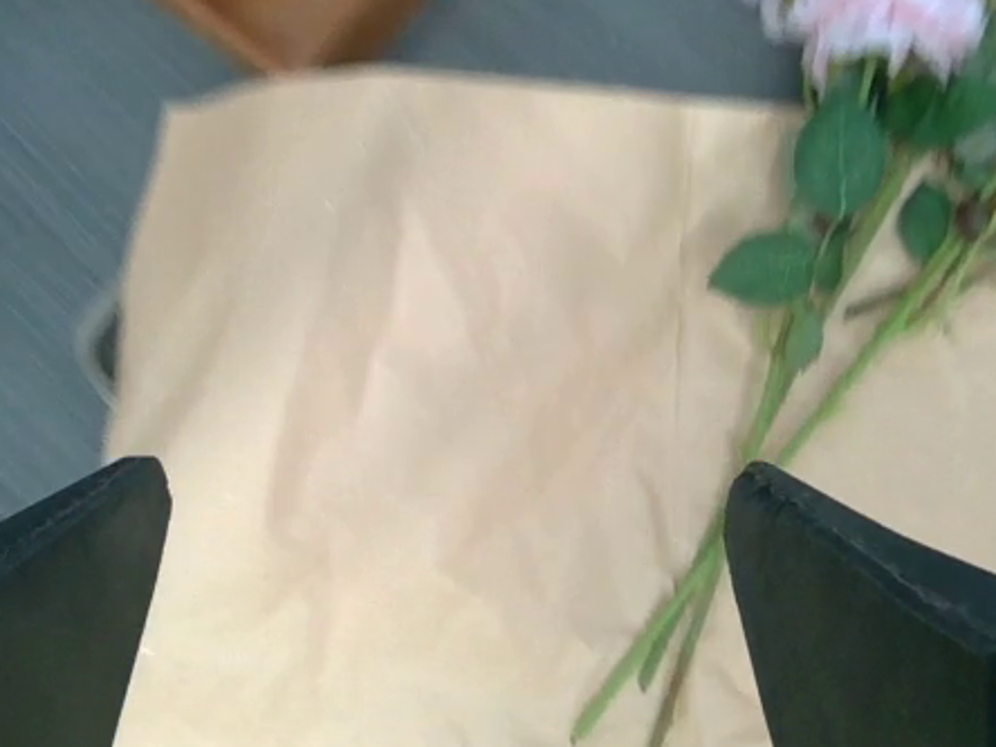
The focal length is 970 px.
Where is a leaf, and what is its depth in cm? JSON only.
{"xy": [763, 272], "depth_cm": 39.3}
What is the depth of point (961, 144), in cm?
42.3
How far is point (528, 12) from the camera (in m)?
0.475
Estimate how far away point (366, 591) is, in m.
0.441
